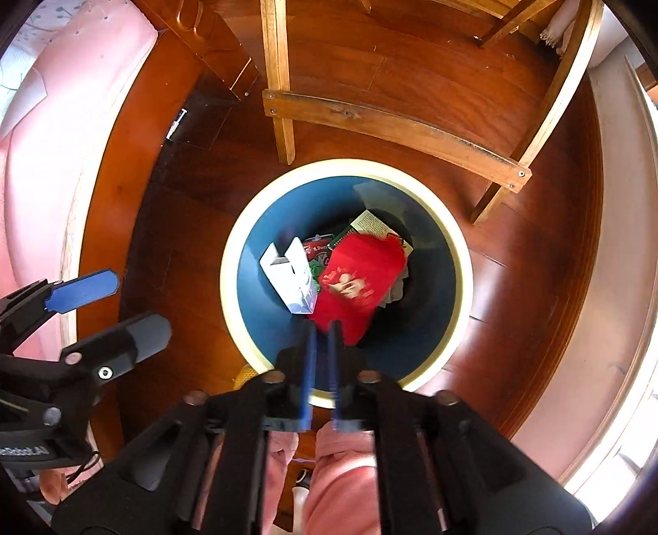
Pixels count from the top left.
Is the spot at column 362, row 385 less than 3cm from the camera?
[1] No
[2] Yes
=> 1
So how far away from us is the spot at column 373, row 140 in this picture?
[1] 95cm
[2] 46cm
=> 2
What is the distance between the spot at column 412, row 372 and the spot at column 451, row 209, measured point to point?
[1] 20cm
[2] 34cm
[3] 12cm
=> 2
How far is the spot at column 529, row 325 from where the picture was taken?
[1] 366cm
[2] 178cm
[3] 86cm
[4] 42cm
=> 4
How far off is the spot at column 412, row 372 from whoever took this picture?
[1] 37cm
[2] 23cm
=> 2
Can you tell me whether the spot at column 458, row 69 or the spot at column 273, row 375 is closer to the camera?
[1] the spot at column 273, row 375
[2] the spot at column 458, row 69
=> 1
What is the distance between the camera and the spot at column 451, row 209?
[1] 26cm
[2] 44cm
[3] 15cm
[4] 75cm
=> 2
